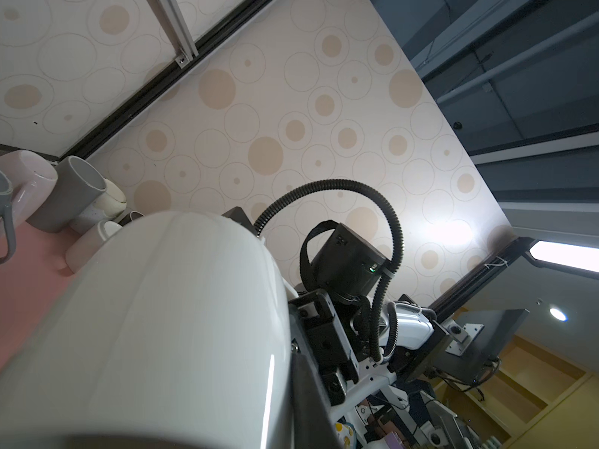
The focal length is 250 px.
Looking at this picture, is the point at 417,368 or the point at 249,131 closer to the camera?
the point at 417,368

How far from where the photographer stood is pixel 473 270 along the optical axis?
0.87m

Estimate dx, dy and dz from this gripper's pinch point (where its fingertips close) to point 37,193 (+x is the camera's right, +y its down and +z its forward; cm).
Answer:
(-37.3, -9.3, 23.6)

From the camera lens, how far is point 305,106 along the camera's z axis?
0.74m

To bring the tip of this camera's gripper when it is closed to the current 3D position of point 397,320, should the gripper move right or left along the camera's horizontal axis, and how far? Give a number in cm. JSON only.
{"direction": "right", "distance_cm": 15.5}

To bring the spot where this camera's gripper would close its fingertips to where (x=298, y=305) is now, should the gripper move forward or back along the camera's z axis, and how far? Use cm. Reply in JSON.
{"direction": "forward", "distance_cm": 10.5}

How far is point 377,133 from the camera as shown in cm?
78.4

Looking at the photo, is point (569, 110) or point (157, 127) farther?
point (569, 110)

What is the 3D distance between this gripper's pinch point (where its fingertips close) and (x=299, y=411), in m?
0.03

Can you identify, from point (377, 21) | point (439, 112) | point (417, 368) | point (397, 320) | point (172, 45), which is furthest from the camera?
point (439, 112)

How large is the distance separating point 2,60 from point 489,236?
1.24 m

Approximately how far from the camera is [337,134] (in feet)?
2.51

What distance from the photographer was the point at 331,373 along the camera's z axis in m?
0.18

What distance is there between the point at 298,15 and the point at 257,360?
88.1 centimetres

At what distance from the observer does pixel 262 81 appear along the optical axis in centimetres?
71.6

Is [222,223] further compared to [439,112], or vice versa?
[439,112]

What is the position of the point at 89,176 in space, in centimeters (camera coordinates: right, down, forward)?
(-38.1, -8.2, 42.0)

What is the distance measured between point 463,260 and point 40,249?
42.23 inches

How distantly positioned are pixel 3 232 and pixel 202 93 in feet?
1.81

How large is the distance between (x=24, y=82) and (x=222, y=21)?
472 mm

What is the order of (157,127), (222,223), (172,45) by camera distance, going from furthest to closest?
(157,127), (172,45), (222,223)

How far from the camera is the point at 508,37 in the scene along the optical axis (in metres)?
2.30

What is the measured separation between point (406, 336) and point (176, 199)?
0.65 metres

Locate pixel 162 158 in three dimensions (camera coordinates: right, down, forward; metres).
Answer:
(-0.397, -0.178, 0.689)

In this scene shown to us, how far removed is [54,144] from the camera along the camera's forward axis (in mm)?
570

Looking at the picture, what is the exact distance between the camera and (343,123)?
76.5 centimetres

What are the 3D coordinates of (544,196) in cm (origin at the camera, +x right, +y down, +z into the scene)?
(205.2, -22.5, 234.8)
